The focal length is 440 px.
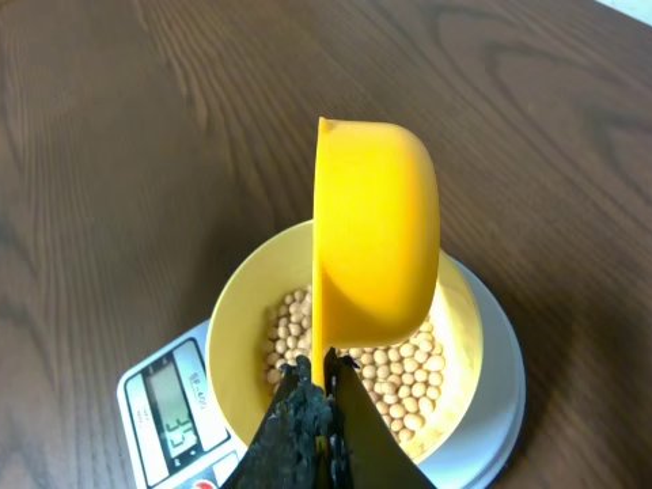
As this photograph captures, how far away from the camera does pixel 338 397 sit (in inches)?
2.98

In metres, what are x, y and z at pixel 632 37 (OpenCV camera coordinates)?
(0.245, -0.166, 0.360)

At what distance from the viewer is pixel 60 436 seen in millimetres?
277

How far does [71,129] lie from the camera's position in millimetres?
451

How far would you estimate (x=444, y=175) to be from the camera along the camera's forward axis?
32.5 cm

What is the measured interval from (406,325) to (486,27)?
39.2cm

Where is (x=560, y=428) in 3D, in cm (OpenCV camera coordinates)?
(11.9, 9.3, 22.8)

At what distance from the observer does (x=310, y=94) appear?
1.317 feet

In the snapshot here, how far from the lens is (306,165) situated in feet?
1.170

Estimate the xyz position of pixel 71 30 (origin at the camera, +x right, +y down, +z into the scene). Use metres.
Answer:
(-0.342, -0.288, 0.571)

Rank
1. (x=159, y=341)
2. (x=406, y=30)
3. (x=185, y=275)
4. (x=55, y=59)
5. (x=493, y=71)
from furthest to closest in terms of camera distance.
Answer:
(x=55, y=59), (x=406, y=30), (x=493, y=71), (x=185, y=275), (x=159, y=341)

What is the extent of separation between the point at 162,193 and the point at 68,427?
7.49 inches

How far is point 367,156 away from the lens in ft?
0.332

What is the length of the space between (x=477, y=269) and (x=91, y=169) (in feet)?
1.167

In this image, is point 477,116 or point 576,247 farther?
point 477,116

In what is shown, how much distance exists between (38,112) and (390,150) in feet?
1.730

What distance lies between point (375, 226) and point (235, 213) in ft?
0.865

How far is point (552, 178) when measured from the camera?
1.002 ft

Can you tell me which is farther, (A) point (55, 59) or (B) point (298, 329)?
(A) point (55, 59)

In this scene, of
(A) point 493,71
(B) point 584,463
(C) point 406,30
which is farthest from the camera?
(C) point 406,30

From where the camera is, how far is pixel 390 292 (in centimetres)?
9.5

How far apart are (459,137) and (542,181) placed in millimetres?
69

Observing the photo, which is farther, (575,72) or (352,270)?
(575,72)
